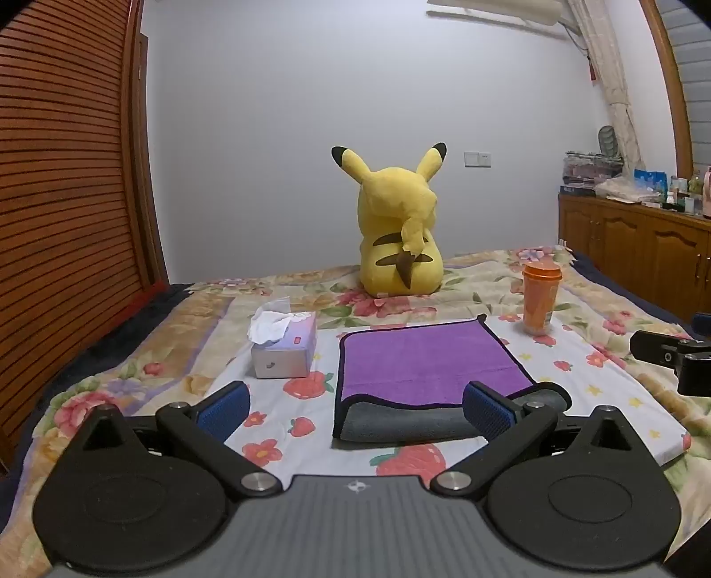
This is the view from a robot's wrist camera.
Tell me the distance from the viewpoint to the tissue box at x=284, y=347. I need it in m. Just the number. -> 0.513
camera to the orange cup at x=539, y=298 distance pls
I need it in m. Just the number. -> 0.569
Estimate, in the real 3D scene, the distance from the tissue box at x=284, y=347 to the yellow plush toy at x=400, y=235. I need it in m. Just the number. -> 0.497
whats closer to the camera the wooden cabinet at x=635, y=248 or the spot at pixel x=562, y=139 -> wooden cabinet at x=635, y=248
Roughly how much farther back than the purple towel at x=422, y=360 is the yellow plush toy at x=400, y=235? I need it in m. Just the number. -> 0.328
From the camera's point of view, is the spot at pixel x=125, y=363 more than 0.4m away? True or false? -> True
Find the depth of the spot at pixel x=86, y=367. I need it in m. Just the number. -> 0.483
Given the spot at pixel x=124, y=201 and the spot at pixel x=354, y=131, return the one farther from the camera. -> spot at pixel x=354, y=131
